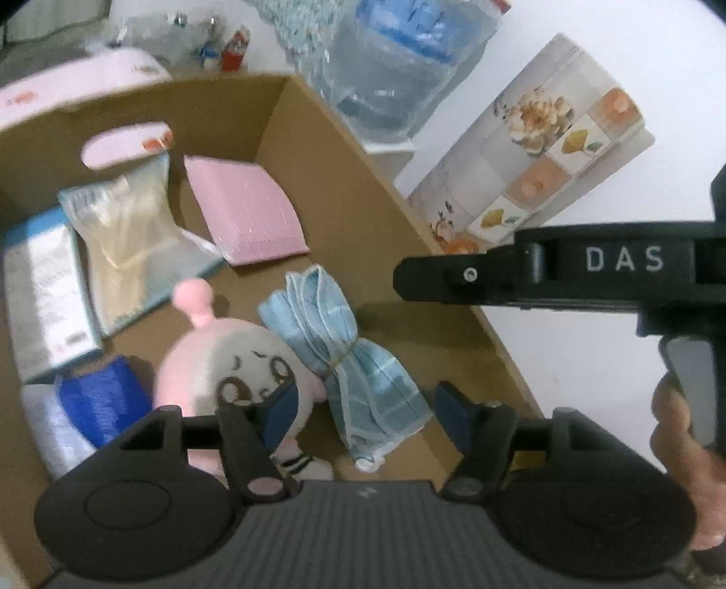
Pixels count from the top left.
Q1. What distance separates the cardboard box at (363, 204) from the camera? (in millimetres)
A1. 224 millimetres

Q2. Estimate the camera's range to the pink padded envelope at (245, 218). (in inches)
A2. 9 inches

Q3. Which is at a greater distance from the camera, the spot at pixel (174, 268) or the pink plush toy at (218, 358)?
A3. The spot at pixel (174, 268)

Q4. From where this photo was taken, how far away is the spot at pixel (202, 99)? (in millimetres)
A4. 200 millimetres

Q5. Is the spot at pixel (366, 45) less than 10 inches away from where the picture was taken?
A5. No

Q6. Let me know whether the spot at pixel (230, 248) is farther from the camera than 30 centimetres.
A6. No

